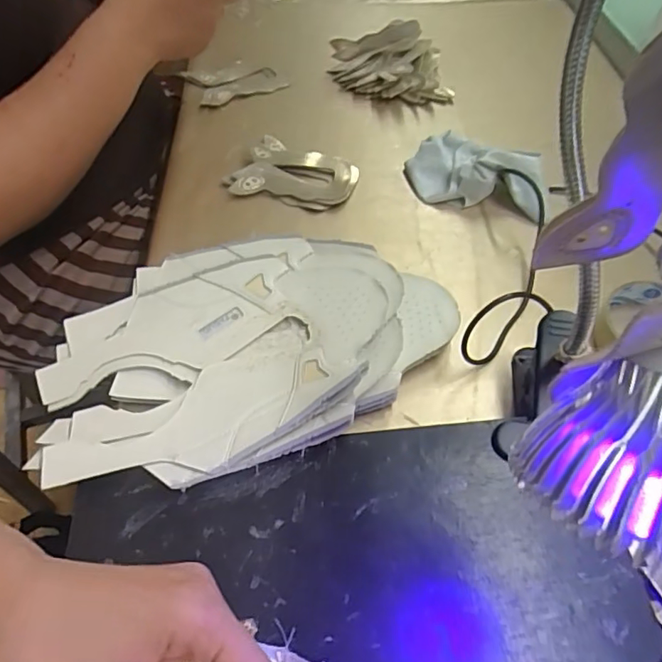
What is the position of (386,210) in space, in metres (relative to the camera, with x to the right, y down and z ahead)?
(0.051, -0.112, 0.495)

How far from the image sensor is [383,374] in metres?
0.360

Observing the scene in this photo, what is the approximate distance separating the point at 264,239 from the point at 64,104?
0.623 feet

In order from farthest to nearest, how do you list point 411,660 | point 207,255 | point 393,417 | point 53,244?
point 53,244 → point 207,255 → point 393,417 → point 411,660

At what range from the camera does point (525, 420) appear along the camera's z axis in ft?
1.091

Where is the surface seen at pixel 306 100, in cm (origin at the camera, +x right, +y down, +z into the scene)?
(-2.9, -26.4, 60.9)

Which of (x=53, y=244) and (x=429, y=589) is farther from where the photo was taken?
(x=53, y=244)

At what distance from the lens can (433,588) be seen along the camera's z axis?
11.23 inches

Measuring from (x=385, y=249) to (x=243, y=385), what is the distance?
0.186 m

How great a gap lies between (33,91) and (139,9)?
4.28 inches

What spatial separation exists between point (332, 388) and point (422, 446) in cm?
6.5

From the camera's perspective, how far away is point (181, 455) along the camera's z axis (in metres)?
0.309

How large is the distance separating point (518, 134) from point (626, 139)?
1.879 feet

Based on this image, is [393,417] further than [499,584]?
Yes

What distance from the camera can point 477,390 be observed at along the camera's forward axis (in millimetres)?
387

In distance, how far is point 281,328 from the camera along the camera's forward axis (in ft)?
1.294

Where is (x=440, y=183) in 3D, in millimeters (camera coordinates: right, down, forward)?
(103, -139, 509)

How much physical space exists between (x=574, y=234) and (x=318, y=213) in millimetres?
322

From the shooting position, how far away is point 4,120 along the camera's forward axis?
1.298 feet

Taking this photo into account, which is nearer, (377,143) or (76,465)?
(76,465)

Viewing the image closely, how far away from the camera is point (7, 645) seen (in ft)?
0.621

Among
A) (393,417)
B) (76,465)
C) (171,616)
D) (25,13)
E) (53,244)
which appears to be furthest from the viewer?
(25,13)

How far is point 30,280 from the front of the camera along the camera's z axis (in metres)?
0.498
